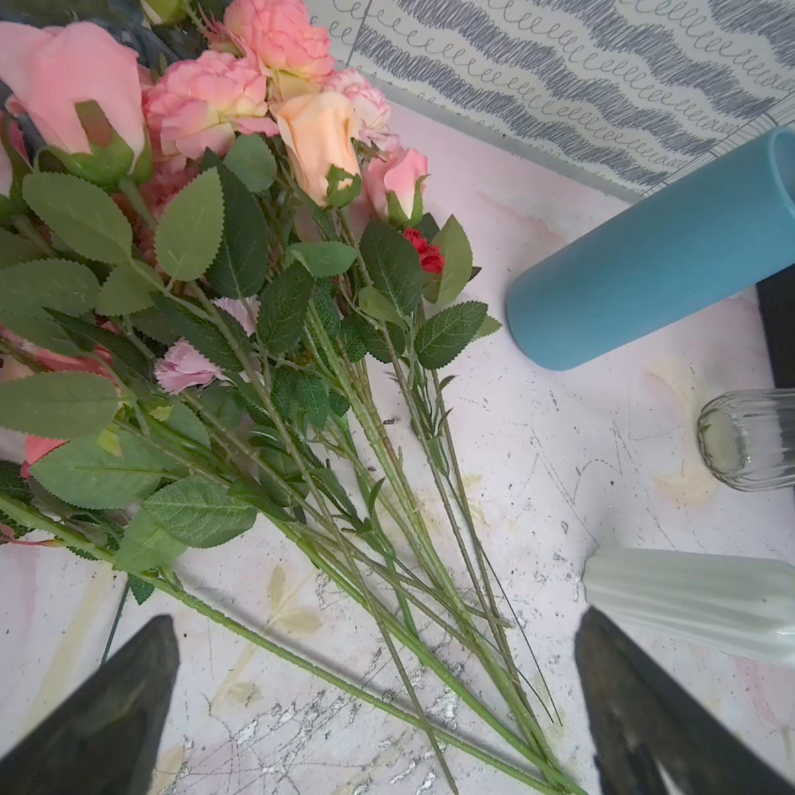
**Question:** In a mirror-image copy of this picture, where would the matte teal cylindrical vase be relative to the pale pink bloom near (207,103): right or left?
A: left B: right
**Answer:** A

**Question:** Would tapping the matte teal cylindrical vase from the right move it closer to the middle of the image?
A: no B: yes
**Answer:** B

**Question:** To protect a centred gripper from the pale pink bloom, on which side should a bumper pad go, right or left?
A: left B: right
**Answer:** A

